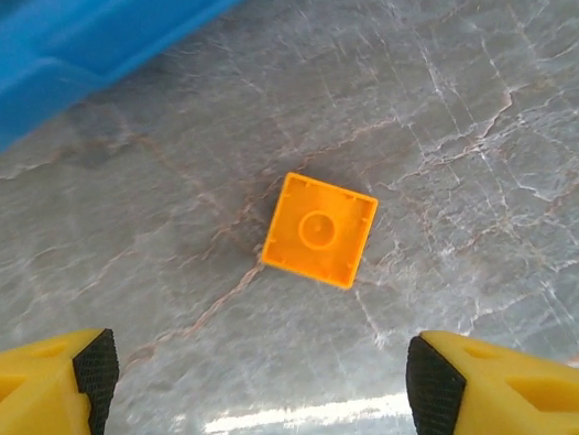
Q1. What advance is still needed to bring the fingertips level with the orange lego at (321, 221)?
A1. 5.7 cm

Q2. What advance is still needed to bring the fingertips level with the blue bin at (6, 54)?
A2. 3.9 cm

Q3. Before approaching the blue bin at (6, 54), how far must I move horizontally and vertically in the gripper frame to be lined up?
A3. 6.3 cm to the left; 5.6 cm up

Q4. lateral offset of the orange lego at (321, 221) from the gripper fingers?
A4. 2.0 cm to the right

